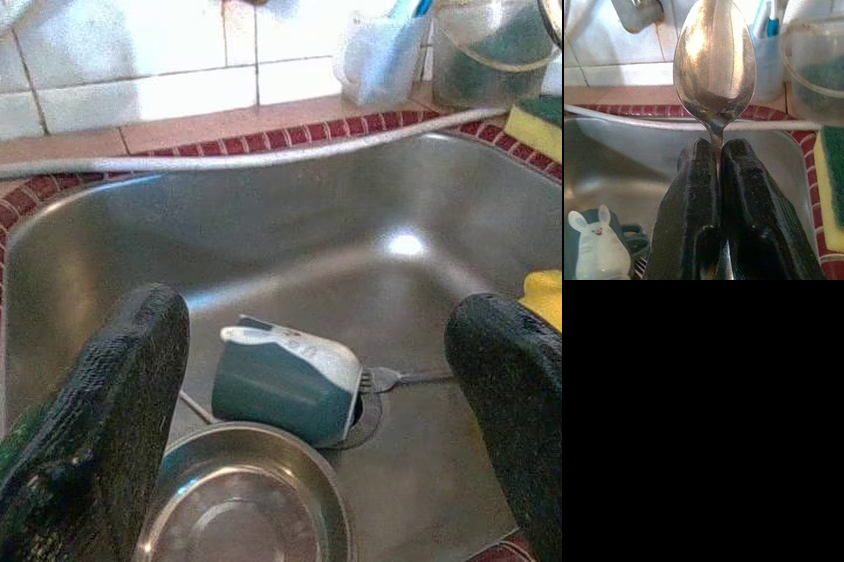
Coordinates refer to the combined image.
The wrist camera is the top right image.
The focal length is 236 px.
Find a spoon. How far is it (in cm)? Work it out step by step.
Position in the image: (714, 64)
Edges: (674, 84), (755, 84)
Size in the image = 755 - 674 = 81 px
Physical size ~ 4.0 cm
Distance = focal length * physical size / size in the image = 236 * 4.0 / 81 = 11.7 cm
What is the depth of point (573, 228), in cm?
28.3
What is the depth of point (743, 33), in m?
0.117
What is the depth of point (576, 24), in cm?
35.2
